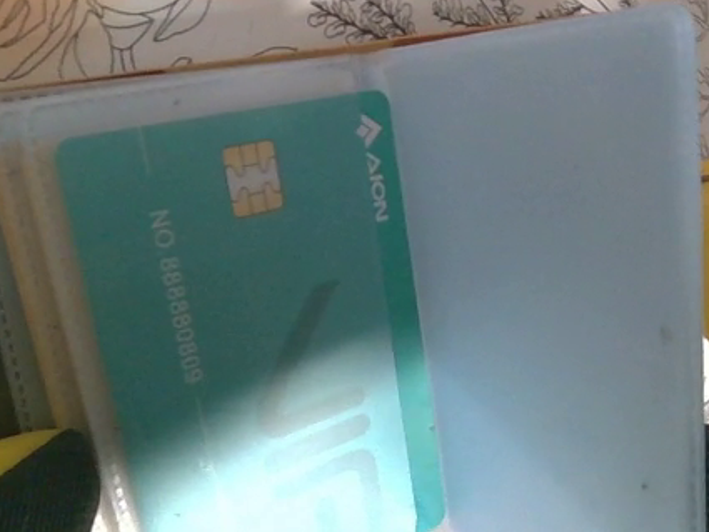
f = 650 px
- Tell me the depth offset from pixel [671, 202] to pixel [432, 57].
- Roughly 2.5 cm.
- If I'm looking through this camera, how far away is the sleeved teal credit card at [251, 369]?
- It's roughly 10.5 cm from the lens.
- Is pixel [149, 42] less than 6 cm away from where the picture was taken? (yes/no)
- no
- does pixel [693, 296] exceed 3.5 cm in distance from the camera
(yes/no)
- yes
